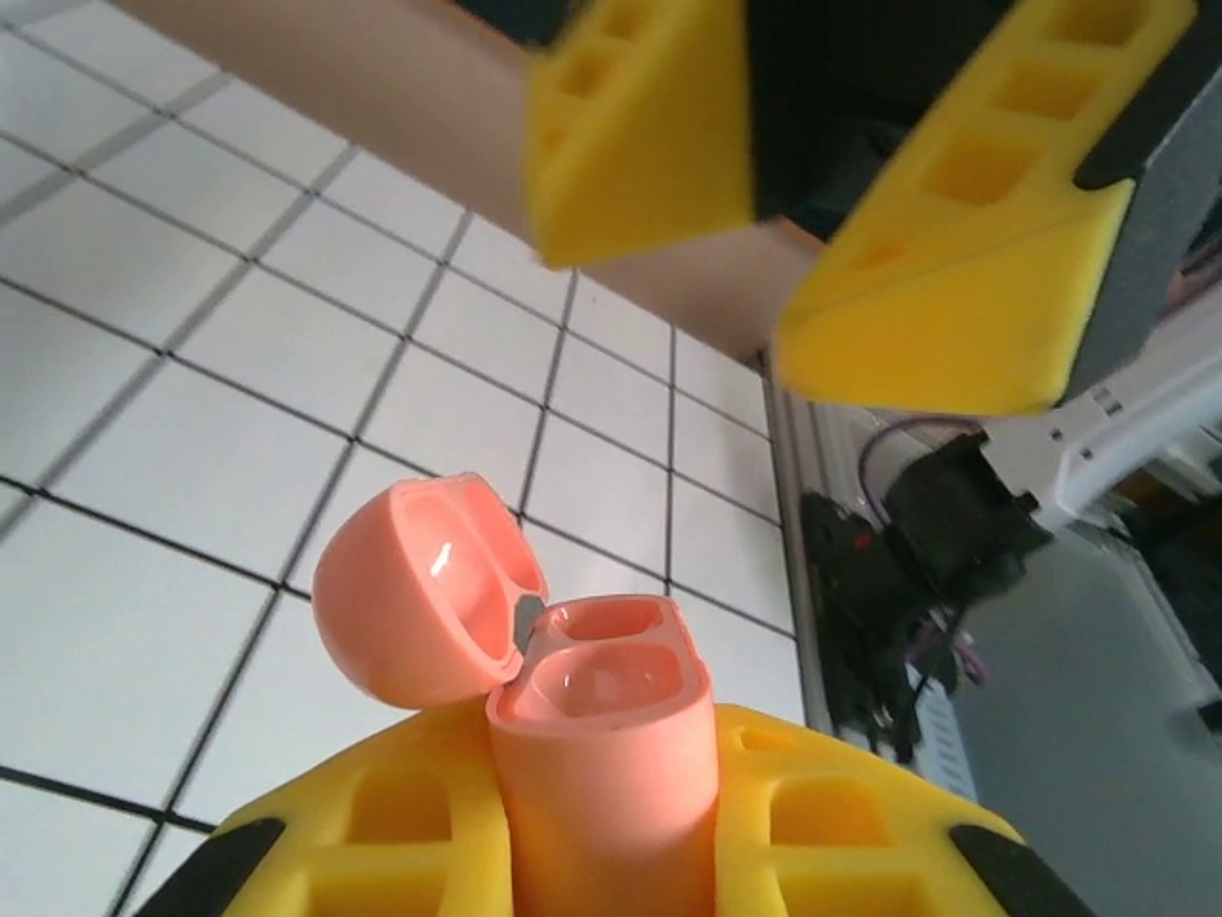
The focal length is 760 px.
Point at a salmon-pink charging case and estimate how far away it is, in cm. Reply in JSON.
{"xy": [422, 577], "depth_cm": 7.1}
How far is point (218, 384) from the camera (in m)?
0.38
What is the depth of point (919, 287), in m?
0.09
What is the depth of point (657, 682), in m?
0.08
